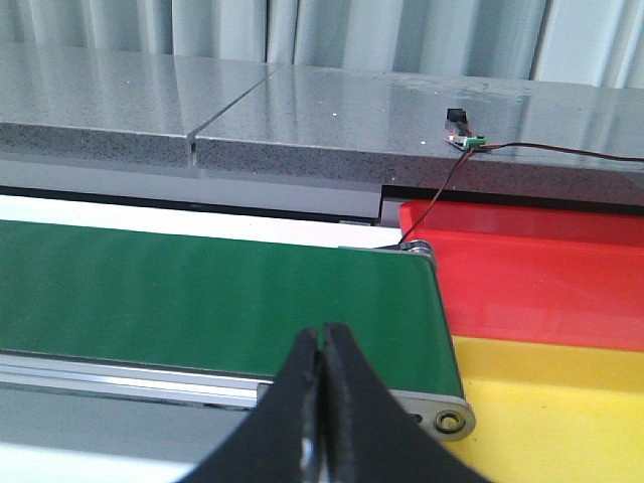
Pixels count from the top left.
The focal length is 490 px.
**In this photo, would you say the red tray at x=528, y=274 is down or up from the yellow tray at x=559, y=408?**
up

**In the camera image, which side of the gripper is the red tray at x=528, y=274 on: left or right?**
right

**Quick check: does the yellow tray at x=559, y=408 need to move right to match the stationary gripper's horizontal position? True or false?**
false

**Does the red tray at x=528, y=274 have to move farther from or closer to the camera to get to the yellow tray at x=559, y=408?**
closer

